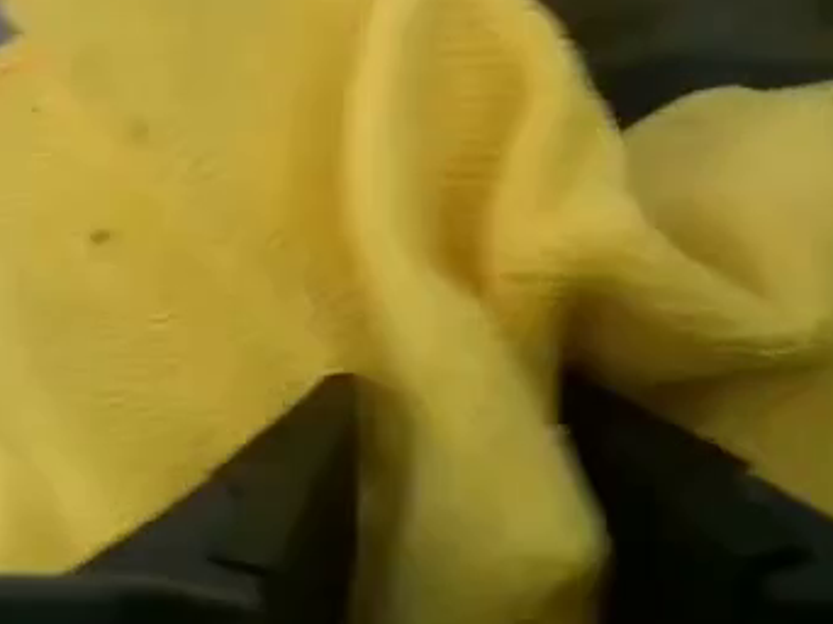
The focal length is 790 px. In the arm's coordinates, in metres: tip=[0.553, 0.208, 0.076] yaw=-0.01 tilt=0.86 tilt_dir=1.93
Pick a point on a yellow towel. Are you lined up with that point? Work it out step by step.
Yellow towel: pixel (334, 205)
Going straight down, the gripper lands at: (461, 423)
Offset right in the image ≈ -0.007 m
Offset up in the image ≈ 0.023 m
Image right, in the arm's axes = (cos(yaw), sin(yaw)) = (cos(-0.01), sin(-0.01)) = (1.000, -0.010)
Image up, in the arm's axes = (-sin(yaw), cos(yaw)) = (0.010, 1.000)
Move = offset right × image right + offset up × image up = -0.007 × (1.000, -0.010) + 0.023 × (0.010, 1.000) = (-0.007, 0.023) m
Goal = tip + move = (0.553, 0.208) + (-0.007, 0.023) = (0.546, 0.231) m
Length of the move = √((-0.007)² + 0.023²) = 0.024 m
Lined up (within 0.02 m)? 0.024 ≥ 0.02, so no
